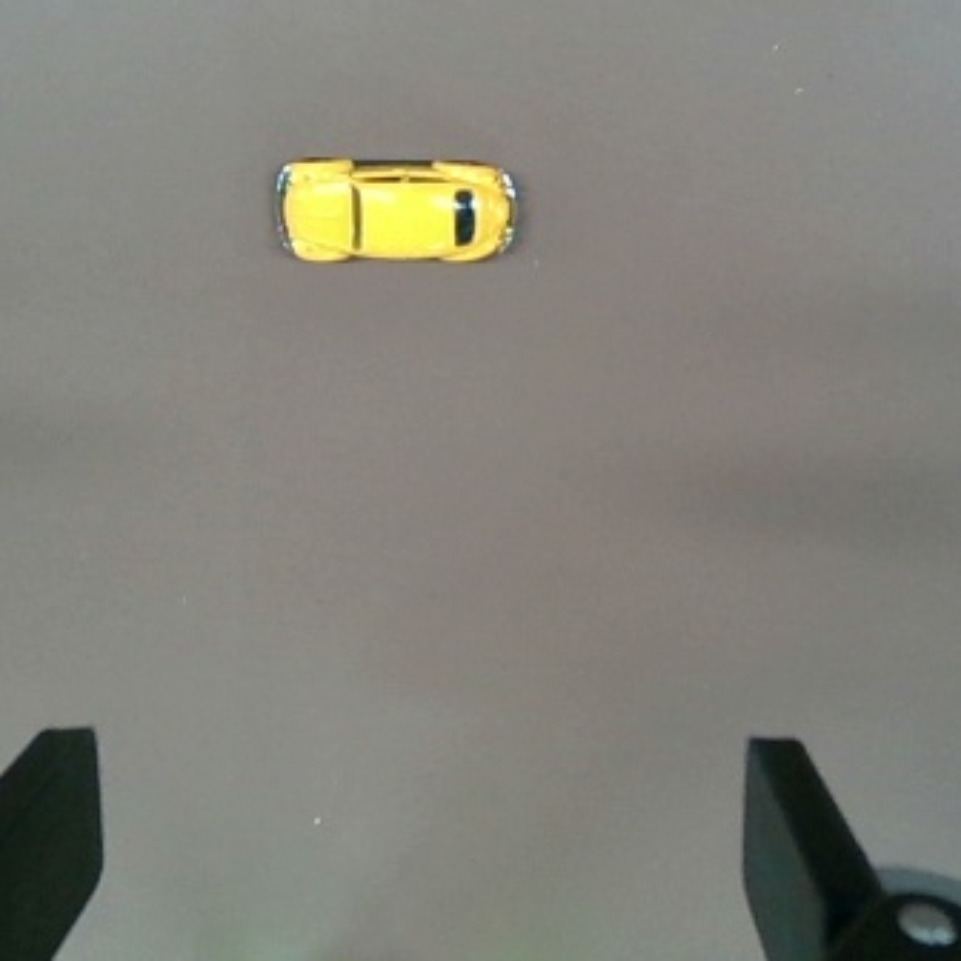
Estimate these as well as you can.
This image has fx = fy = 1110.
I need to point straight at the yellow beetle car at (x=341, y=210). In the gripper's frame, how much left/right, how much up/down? left: 6.1 cm / up: 8.7 cm
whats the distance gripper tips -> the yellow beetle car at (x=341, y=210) 37.4 cm
